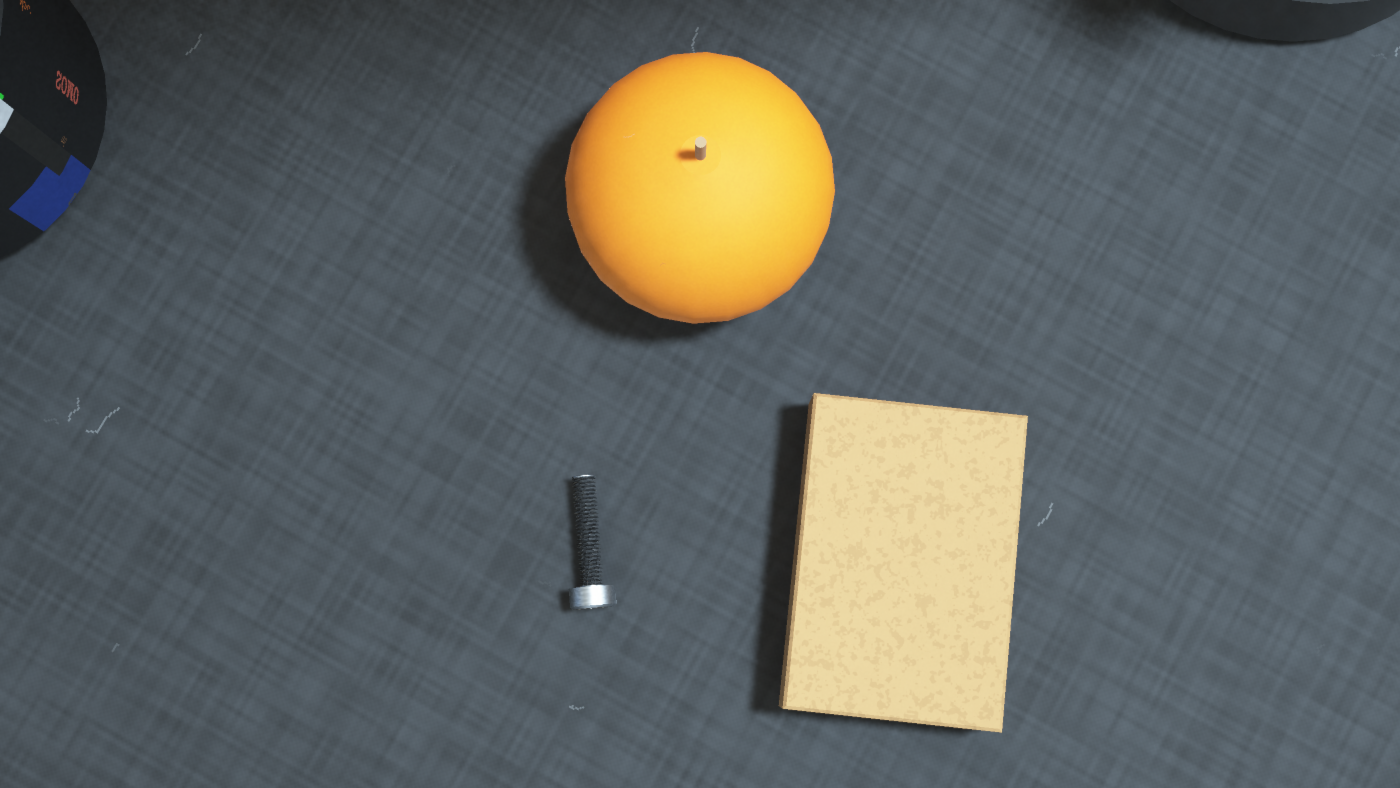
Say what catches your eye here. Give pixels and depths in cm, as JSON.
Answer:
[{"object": "bolt", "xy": [588, 550], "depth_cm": 43.2}]

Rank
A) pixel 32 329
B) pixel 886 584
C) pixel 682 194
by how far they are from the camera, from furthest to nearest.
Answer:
pixel 32 329
pixel 886 584
pixel 682 194

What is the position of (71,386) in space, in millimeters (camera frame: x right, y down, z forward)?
(-158, -2, 445)

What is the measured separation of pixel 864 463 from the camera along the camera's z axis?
16.64 inches

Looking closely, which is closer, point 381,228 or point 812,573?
point 812,573

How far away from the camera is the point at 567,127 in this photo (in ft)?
1.492

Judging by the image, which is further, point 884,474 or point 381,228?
point 381,228

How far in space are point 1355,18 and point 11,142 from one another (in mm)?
326

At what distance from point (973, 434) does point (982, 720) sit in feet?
0.222

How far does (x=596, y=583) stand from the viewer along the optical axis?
43.1cm

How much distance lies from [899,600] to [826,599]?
1.7cm

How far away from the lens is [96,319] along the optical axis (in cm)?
44.7

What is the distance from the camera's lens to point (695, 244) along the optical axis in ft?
1.296

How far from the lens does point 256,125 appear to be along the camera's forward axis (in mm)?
454

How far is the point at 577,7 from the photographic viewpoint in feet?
1.507

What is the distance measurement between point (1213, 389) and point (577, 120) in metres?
0.176

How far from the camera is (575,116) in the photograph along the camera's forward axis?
455 mm

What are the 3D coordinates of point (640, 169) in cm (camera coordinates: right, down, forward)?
(-1.3, -5.0, 39.4)
